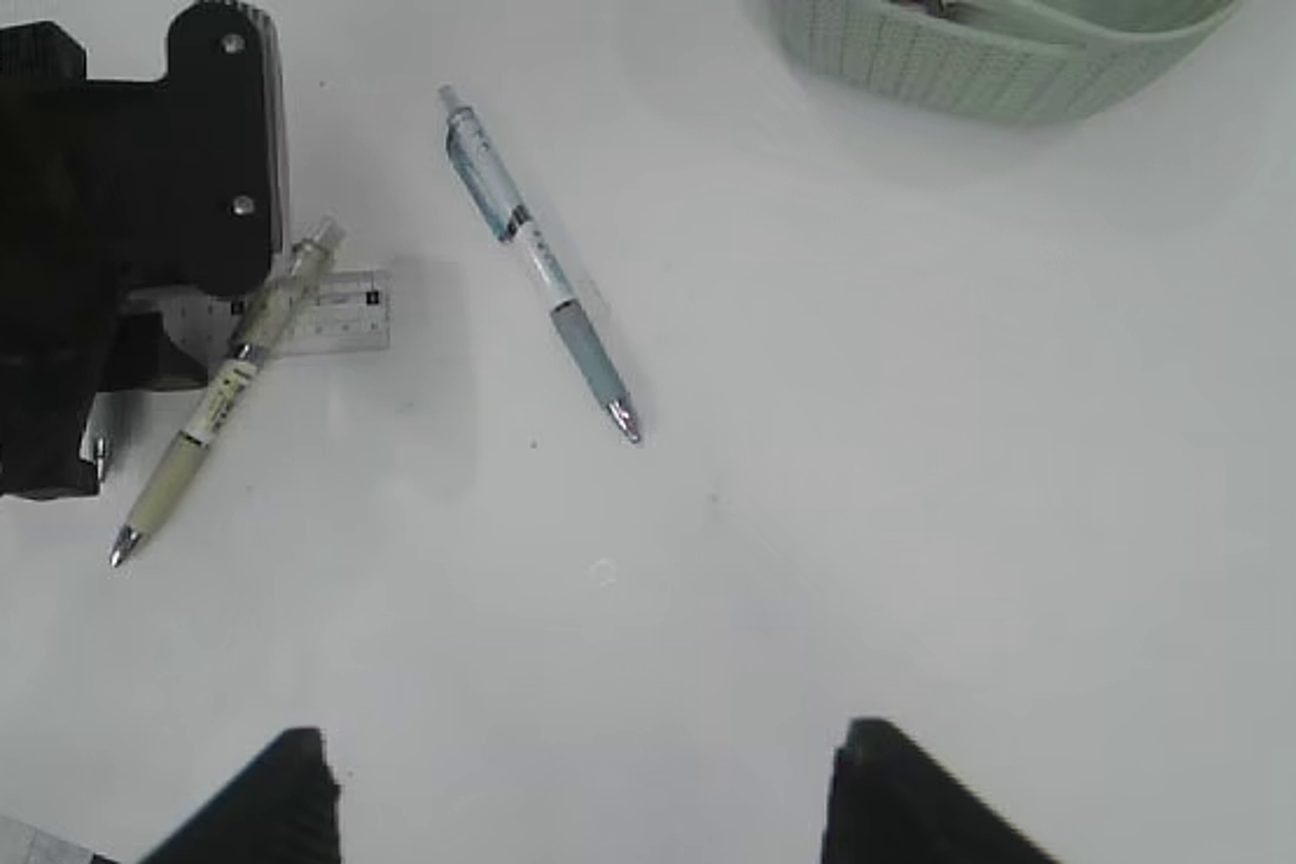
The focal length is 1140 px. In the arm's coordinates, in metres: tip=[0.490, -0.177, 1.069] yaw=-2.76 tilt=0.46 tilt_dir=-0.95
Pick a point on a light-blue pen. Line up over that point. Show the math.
Light-blue pen: pixel (470, 150)
Going straight down, the gripper lands at: (655, 605)
Offset right in the picture ≈ -0.067 m
Offset up in the picture ≈ 0.166 m
Picture right, in the arm's axes = (cos(yaw), sin(yaw)) = (cos(-2.76), sin(-2.76)) = (-0.928, -0.372)
Picture up, in the arm's axes = (-sin(yaw), cos(yaw)) = (0.372, -0.928)
Move = offset right · picture right + offset up · picture up = -0.067 · (-0.928, -0.372) + 0.166 · (0.372, -0.928) = (0.124, -0.129) m
Goal = tip + move = (0.490, -0.177) + (0.124, -0.129) = (0.614, -0.306) m
Length of the move = √(0.124² + (-0.129)²) = 0.179 m
Lined up before the move (within 0.02 m)? 0.179 ≥ 0.02, so no
